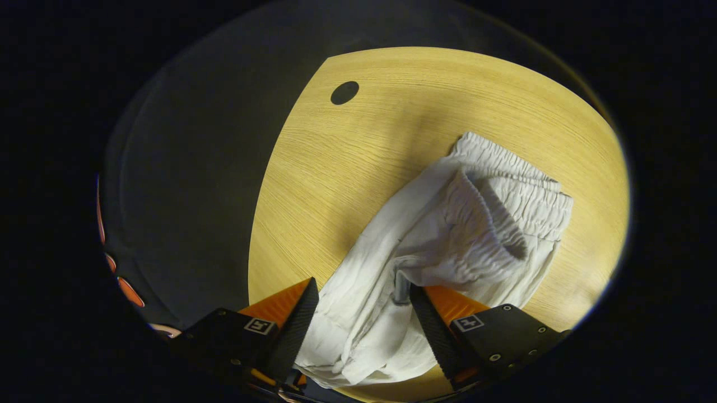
Compute the depth of the bench seen at (x=425, y=101) in camera coordinates. 0.172 m
what is distance of the gathered elastic waist seen at (x=510, y=184) to the camera 0.112 m
From the gathered elastic waist seen at (x=510, y=184), how far is the bench seen at (x=425, y=101)? 0.145 m
